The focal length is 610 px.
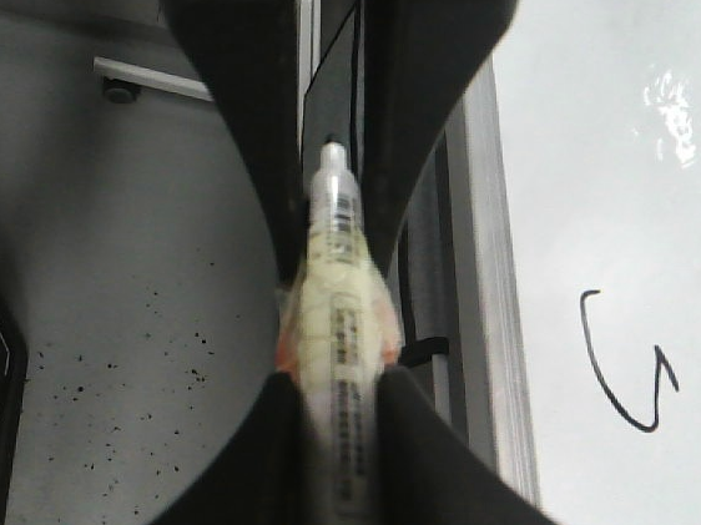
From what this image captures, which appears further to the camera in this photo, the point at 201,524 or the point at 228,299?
the point at 228,299

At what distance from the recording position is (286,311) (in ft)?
0.441

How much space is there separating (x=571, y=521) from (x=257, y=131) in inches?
9.37

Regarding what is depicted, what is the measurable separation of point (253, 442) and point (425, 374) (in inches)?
14.45

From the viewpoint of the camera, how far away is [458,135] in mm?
366

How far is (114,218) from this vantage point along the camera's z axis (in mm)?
1059

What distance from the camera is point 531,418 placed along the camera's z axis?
0.965ft

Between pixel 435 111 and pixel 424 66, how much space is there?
0.40 inches

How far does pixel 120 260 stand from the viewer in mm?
1044

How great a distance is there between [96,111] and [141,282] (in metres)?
0.331

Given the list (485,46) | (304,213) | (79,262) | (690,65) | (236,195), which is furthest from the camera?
(236,195)

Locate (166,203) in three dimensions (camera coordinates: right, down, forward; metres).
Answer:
(-0.335, -0.107, 1.107)

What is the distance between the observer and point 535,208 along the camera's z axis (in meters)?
0.322

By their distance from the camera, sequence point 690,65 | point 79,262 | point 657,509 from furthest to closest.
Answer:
point 79,262 > point 690,65 > point 657,509

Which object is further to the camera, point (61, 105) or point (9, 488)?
point (61, 105)

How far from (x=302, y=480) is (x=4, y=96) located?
1.162 meters

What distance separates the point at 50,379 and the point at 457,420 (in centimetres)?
76.5

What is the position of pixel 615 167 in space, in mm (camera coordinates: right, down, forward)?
(130, -47, 304)

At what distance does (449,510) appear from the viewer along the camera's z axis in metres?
0.071

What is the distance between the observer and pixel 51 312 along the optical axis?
97.5 cm

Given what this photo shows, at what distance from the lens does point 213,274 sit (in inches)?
43.42

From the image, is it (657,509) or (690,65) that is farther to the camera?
(690,65)

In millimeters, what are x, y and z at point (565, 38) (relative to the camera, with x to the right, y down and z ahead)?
(118, -124, 339)
